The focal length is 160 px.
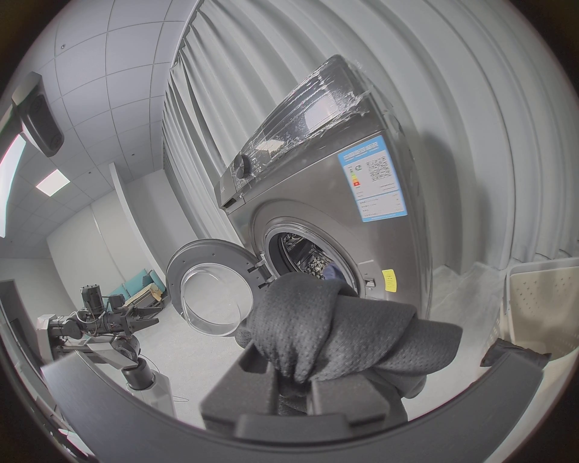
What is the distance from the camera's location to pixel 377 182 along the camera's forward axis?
0.627 feet

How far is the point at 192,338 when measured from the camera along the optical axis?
1.077 meters

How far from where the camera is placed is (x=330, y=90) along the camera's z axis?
160 millimetres

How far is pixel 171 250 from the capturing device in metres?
3.125

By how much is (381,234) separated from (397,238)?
27 millimetres

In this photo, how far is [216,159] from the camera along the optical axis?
1.337 metres

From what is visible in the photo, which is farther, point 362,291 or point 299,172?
point 362,291

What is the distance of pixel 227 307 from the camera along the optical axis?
589mm

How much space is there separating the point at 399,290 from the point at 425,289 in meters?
0.054

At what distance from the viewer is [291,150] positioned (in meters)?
0.248

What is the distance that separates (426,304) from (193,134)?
2001 millimetres

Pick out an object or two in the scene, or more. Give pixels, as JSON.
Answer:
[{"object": "cloth", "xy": [326, 332]}]

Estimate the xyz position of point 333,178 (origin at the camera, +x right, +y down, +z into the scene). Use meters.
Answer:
(0.068, -0.081, 0.233)

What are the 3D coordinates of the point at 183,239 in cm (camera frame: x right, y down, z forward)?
(-259.7, 21.2, 337.5)

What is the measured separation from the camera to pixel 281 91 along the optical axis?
701 millimetres

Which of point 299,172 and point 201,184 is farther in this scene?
point 201,184

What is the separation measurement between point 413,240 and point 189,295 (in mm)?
741

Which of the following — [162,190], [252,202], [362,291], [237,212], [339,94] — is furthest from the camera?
[162,190]
